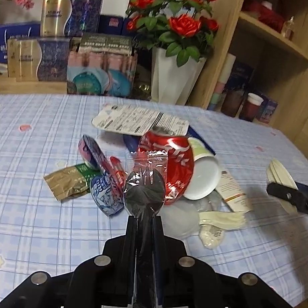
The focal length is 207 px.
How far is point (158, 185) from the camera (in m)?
0.130
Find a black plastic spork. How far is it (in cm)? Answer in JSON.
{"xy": [145, 192], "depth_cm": 12.6}
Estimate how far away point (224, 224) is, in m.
0.268
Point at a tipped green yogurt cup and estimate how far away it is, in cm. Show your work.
Location: (201, 175)
Opposite edges: (200, 198), (205, 146)
Apparent span = √((205 - 200)² + (198 - 146)²) = 52 px
Physical span ≈ 7.8 cm
Depth = focal length · physical span / apparent span = 207 · 7.8 / 52 = 31.0 cm
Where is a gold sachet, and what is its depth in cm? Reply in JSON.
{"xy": [66, 182], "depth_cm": 28.4}
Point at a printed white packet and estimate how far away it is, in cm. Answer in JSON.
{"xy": [141, 121], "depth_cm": 36.4}
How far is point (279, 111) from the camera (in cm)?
74.7
